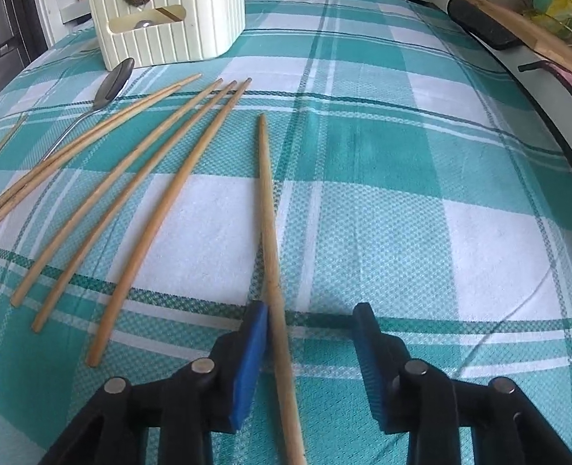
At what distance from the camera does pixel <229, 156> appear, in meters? 0.184 meters.
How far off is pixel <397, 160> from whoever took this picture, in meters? Approximately 0.181 meters.
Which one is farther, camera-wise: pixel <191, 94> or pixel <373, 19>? Farther: pixel <373, 19>
